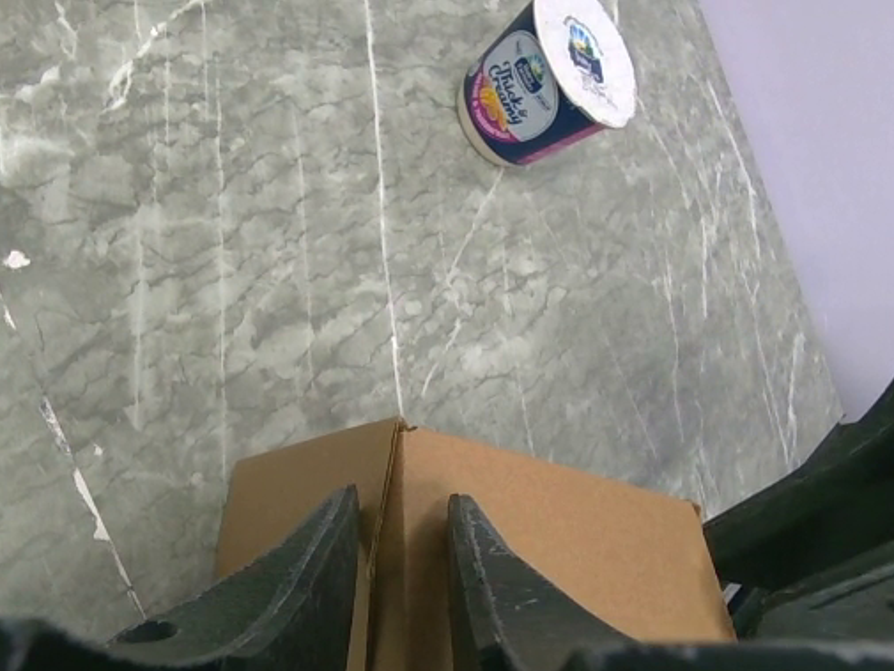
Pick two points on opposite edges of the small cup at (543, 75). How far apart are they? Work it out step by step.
Actual size ≈ 8.8 cm
Edge pixels: (457, 110), (624, 43)
Size in the image = √((624 − 457)² + (110 − 43)²) = 180 px
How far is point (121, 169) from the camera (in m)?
0.23
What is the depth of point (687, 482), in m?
0.42
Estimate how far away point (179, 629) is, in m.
0.08
